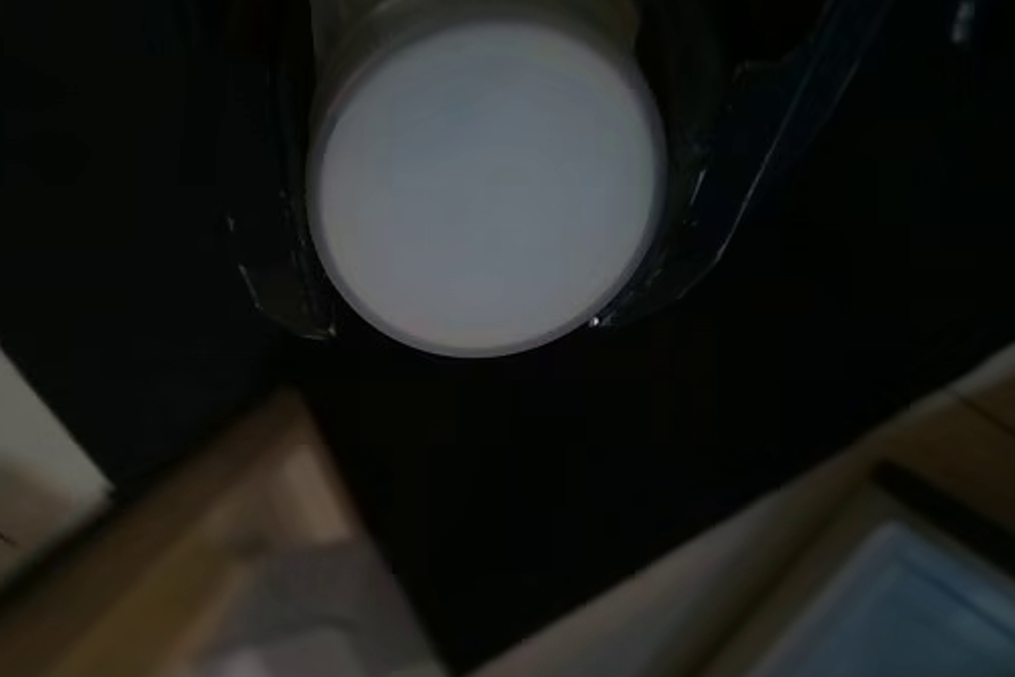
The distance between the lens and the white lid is 71 millimeters.
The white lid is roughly 32 millimeters across.
